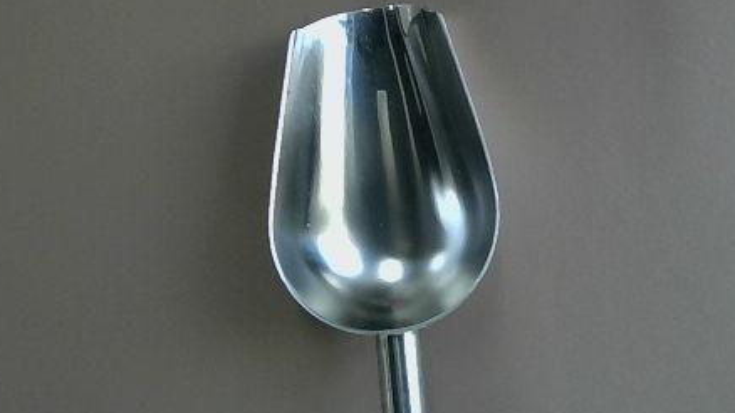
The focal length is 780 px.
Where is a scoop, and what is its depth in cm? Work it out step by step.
Pixel: (385, 197)
Endpoints: (279, 270), (473, 287)
Size in the image = sqrt((473 - 279)**2 + (287 - 270)**2) = 195 px
True size ~ 7.9 cm
Depth = focal length * true size / size in the image = 780 * 7.9 / 195 = 31.6 cm
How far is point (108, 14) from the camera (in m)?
0.38
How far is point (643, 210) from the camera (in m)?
0.34
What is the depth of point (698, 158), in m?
0.34
